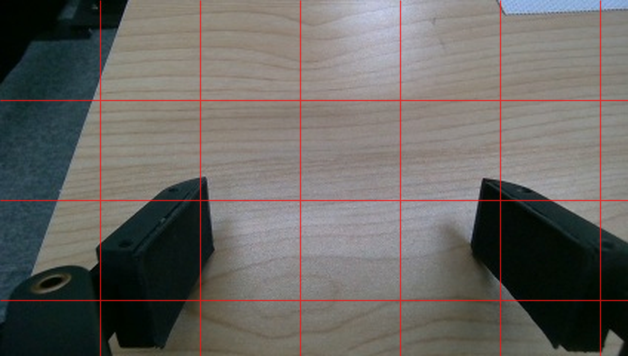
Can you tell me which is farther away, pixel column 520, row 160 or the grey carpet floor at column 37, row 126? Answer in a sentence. The grey carpet floor at column 37, row 126 is further away.
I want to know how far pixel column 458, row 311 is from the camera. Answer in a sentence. The depth is 92 millimetres.
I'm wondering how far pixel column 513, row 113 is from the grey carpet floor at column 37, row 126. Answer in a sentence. I'd say 1259 millimetres.
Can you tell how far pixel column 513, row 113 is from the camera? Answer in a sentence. Its depth is about 126 millimetres.
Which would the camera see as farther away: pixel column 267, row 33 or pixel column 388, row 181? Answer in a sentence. That would be pixel column 267, row 33.
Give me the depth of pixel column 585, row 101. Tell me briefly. Around 129 millimetres.
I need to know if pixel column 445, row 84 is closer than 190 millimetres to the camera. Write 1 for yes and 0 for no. 1
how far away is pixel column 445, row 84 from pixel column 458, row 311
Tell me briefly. Somewhere around 89 millimetres.
